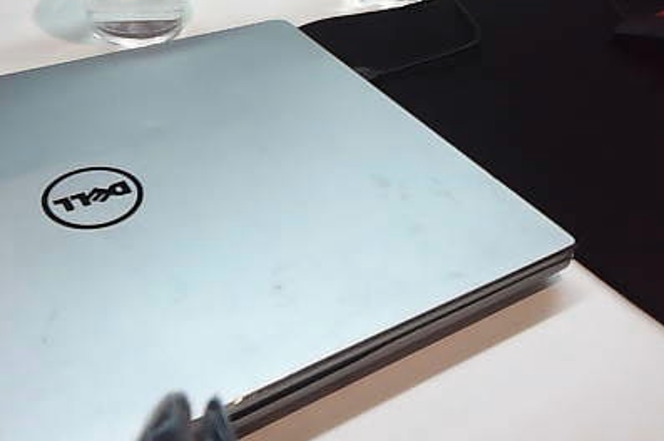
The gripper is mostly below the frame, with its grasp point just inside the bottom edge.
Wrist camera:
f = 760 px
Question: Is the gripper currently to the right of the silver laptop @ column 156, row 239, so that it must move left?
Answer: Yes.

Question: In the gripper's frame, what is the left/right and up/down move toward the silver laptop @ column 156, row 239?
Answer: 3.6 cm left, 10.6 cm down.

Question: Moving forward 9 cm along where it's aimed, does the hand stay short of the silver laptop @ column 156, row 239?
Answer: Yes.

